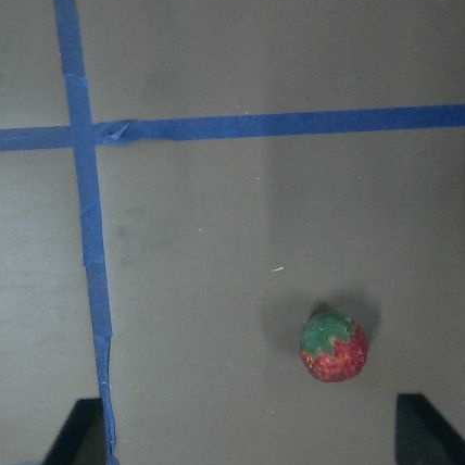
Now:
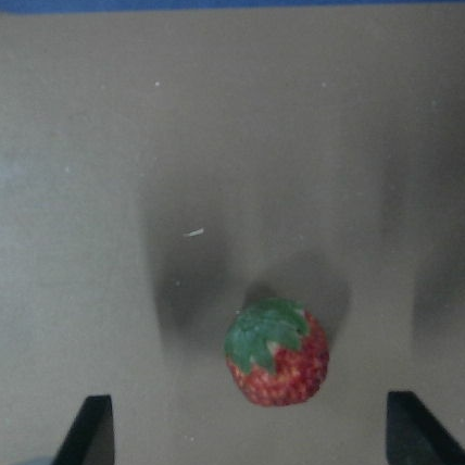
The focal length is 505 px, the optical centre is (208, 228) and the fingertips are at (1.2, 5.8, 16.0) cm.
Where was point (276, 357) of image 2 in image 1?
[334, 346]
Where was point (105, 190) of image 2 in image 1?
[223, 242]
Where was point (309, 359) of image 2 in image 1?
[355, 348]
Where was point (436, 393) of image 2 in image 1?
[442, 380]
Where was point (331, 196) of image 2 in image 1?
[366, 244]
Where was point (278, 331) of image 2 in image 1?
[335, 331]
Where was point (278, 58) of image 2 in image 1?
[331, 162]
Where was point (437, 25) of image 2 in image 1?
[430, 141]
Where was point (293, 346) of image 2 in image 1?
[345, 339]
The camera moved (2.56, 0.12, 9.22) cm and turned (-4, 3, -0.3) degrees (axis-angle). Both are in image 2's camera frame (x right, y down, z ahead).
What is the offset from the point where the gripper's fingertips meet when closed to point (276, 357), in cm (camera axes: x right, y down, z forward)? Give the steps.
Same point in image 1: (334, 346)
Lens distortion: small
With the camera's turn undone = (334, 346) rotated by (4, -3, 0.3) degrees = (304, 309)
Disparity in y = 309 - 357 = -48 px
Pixels from centre = 309 - 228 = 81 px
Depth = (focal length × move down - pixels from centre × move ahead) / disparity = (505 × 0.12 - 81 × 9.22) / (-48) = (60.6 - 746.82) / (-48) = -686.22 / (-48) = 14.3 cm
Right of the camera = (x - centre x) × depth / focal length = (276 - 208) × 14.3 / 505 = 1.9 cm
Down from the camera = (y - centre y) × depth / focal length = (357 - 228) × 14.3 / 505 = 3.7 cm
From the fingertips = (right, down, depth) - fingertips = (1.9, 3.7, 14.3) - (1.2, 5.8, 16.0) = (0.7, -2.1, -1.7) cm
If I closed now, would that point be between the fingertips? no
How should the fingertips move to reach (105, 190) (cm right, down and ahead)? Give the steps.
Same point in image 1: (223, 242)
Lens distortion: small
With the camera's turn undone = (223, 242) rotated by (4, -3, 0.3) degrees = (197, 207)
Disparity in x = 197 - 105 = 92 px
Pixels from centre = 197 - 208 = -11 px
Depth = (focal length × move right - pixels from centre × move ahead) / disparity = (505 × 2.56 - (-11) × 9.22) / 92 = (1292.8 - (-101.42)) / 92 = 1394.22 / 92 = 15.2 cm
Right of the camera = (x - centre x) × depth / focal length = (105 - 208) × 15.2 / 505 = -3.1 cm
Down from the camera = (y - centre y) × depth / focal length = (190 - 228) × 15.2 / 505 = -1.1 cm
From the fingertips = (right, down, depth) - fingertips = (-3.1, -1.1, 15.2) - (1.2, 5.8, 16.0) = (-4.3, -6.9, -0.8) cm
If I closed now, would that point be between the fingertips? no
